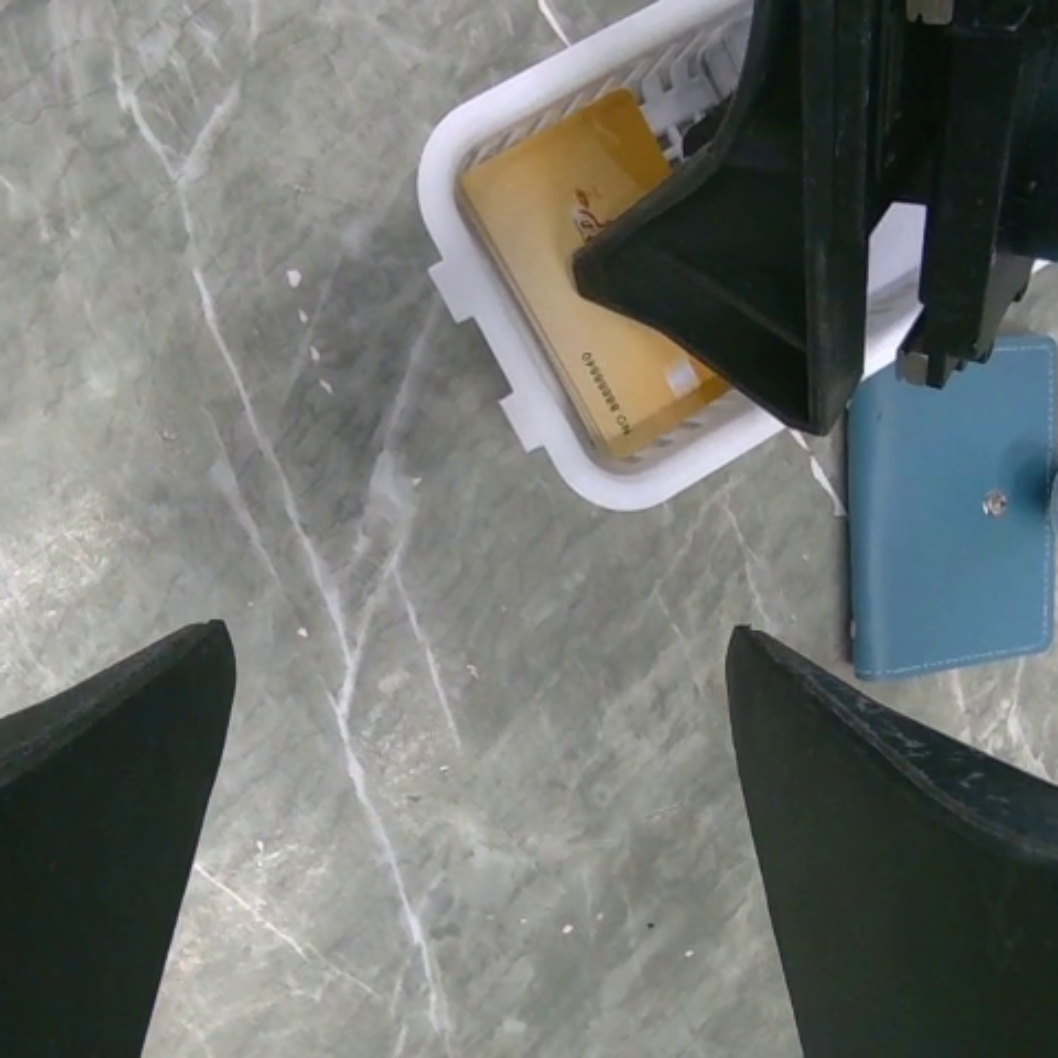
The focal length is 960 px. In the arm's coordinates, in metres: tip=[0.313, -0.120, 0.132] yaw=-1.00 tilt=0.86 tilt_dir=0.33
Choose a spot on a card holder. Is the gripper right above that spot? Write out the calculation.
Card holder: pixel (968, 494)
Where the gripper would land: (379, 569)
Error right in the image: about 0.185 m
Error up in the image: about 0.023 m
Image right, in the arm's axes = (cos(yaw), sin(yaw)) = (cos(-1.00), sin(-1.00)) = (0.540, -0.841)
Image up, in the arm's axes = (-sin(yaw), cos(yaw)) = (0.841, 0.540)
Move = error right * image right + error up * image up = 0.185 * (0.540, -0.841) + 0.023 * (0.841, 0.540) = (0.119, -0.143) m
New position = tip + move = (0.313, -0.120) + (0.119, -0.143) = (0.432, -0.263) m
Distance to move = sqrt(0.119^2 + (-0.143)^2) = 0.186 m
Lined up (within 0.02 m)? 0.186 >= 0.02, so no
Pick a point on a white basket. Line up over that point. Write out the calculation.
White basket: pixel (671, 54)
Where the gripper would land: (379, 569)
Error right in the image: about 0.074 m
Error up in the image: about 0.139 m
Image right, in the arm's axes = (cos(yaw), sin(yaw)) = (cos(-1.00), sin(-1.00)) = (0.540, -0.841)
Image up, in the arm's axes = (-sin(yaw), cos(yaw)) = (0.841, 0.540)
Move = error right * image right + error up * image up = 0.074 * (0.540, -0.841) + 0.139 * (0.841, 0.540) = (0.157, 0.013) m
New position = tip + move = (0.313, -0.120) + (0.157, 0.013) = (0.470, -0.107) m
Distance to move = sqrt(0.157^2 + 0.013^2) = 0.158 m
Already lined up (within 0.02 m)? 0.158 >= 0.02, so no
